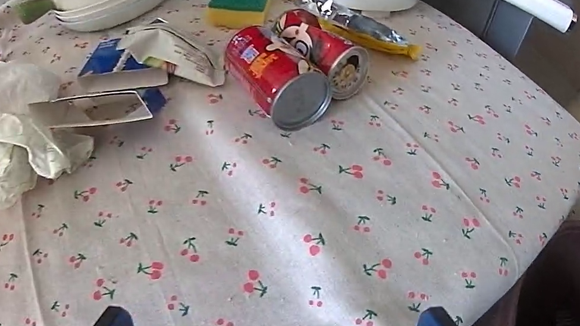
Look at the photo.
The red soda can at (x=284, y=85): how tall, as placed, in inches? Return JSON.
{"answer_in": 2.3}
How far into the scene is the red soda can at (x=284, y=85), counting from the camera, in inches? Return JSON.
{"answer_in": 9.1}
